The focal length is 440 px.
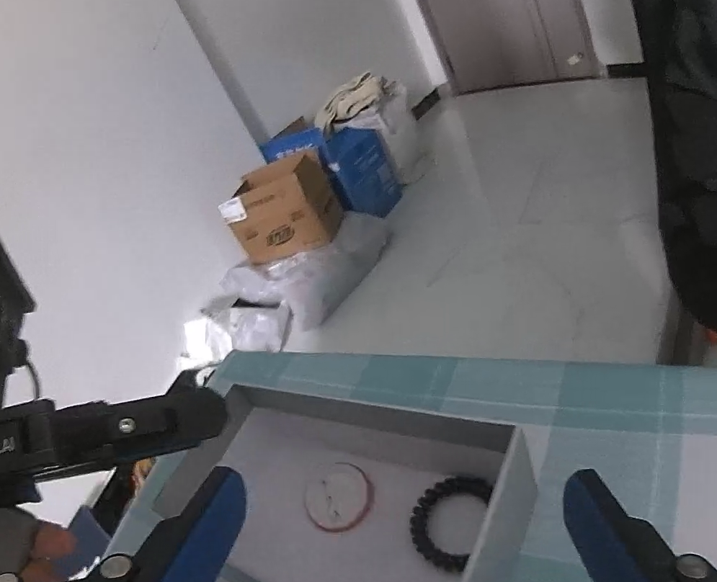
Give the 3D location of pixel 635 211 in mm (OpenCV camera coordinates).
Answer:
(684, -223, 949)

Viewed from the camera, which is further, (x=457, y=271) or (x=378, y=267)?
(x=378, y=267)

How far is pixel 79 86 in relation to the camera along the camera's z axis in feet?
2.799

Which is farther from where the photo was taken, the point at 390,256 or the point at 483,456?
the point at 390,256

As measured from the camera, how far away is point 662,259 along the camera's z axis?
0.790m

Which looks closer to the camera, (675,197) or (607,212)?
(675,197)

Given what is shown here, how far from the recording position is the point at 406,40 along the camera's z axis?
6.719 feet

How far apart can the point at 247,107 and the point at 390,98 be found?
466mm

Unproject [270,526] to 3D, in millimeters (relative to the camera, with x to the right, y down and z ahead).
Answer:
(-56, 138, 235)

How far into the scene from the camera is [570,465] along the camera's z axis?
19.0 centimetres

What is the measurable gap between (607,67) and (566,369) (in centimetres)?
221.2

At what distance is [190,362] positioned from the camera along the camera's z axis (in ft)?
3.642

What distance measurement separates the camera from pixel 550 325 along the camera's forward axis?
31.54 inches

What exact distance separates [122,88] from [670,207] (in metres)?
1.178

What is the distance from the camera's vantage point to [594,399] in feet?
0.696

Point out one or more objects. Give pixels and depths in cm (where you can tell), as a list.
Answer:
- black spiral hair tie (451, 519)
- grey open box (488, 536): 13.1 cm

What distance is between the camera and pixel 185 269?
113.5 centimetres

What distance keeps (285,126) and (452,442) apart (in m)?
1.444
